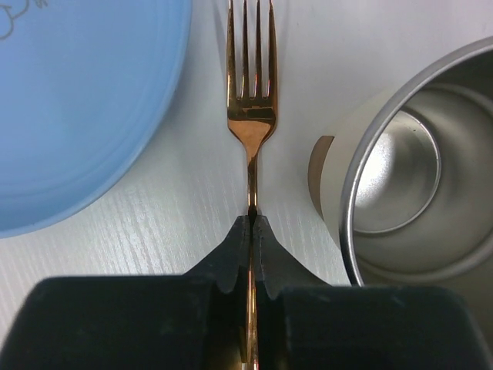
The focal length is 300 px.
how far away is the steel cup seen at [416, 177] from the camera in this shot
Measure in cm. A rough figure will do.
Estimated at 14 centimeters.
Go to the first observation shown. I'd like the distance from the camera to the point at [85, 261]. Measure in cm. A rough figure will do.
I'd say 15 centimeters.
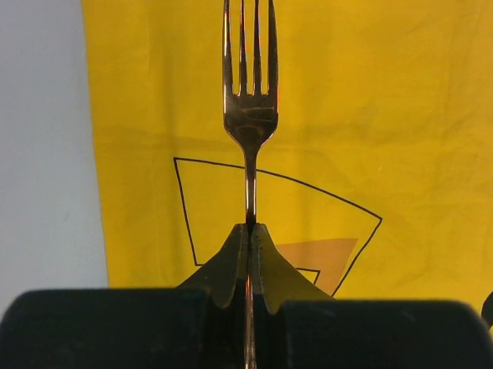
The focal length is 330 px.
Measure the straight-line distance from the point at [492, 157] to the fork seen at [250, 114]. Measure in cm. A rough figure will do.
I'd say 22 centimeters.
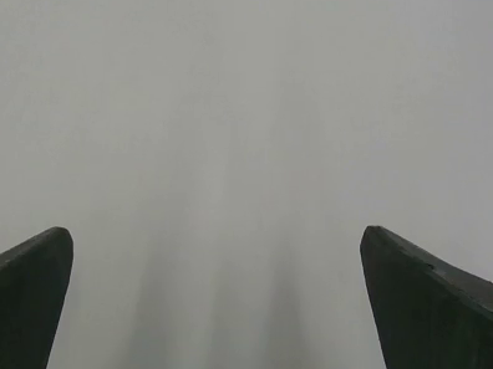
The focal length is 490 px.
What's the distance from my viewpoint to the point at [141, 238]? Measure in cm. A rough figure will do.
Looks like 23 centimeters.
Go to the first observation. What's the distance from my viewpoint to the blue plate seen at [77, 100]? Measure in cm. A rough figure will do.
Around 13 centimeters.
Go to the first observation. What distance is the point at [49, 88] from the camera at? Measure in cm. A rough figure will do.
13 centimeters, roughly.
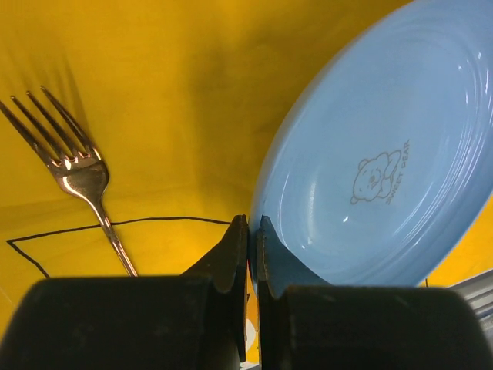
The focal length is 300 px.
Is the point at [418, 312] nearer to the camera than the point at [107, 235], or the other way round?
The point at [418, 312] is nearer.
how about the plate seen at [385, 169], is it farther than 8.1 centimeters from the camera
yes
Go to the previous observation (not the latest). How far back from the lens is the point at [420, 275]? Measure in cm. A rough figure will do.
11 centimeters, roughly.
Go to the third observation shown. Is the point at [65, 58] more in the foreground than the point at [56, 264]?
no
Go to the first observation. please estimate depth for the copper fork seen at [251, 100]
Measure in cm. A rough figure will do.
It's 14 centimeters away.
